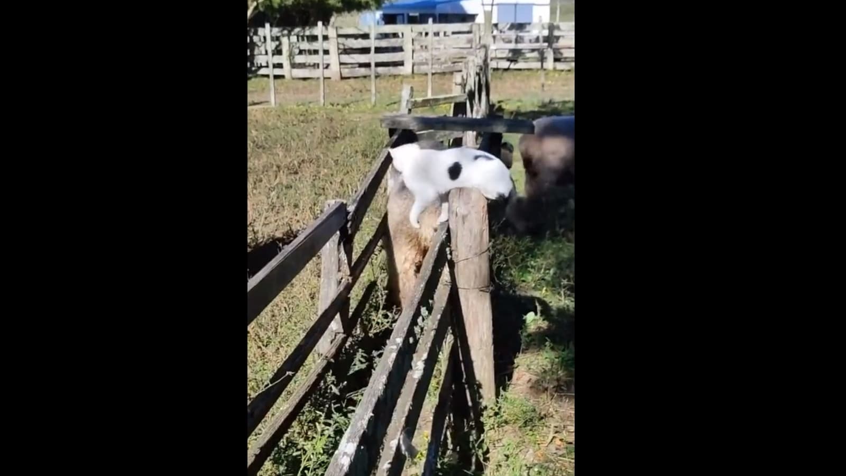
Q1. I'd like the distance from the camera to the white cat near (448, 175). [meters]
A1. roughly 4.78 metres

